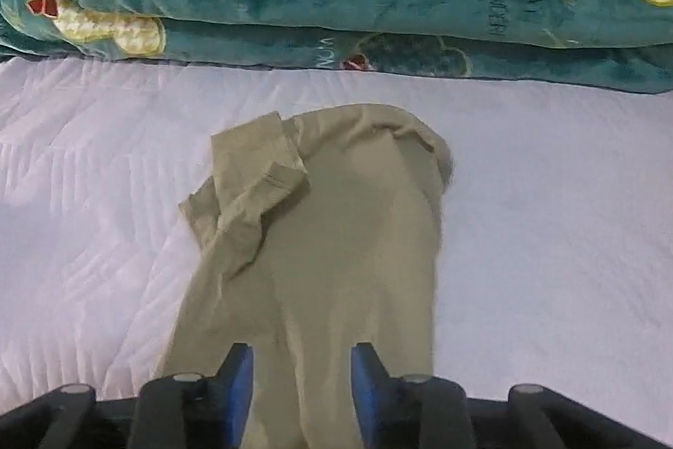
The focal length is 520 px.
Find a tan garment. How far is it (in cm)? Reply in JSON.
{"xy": [313, 220], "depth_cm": 53.6}
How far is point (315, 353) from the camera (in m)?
0.455
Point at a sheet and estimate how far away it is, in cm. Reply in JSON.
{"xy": [609, 266], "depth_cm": 47.5}
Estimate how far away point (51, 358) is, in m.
0.471
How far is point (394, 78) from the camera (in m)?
0.677
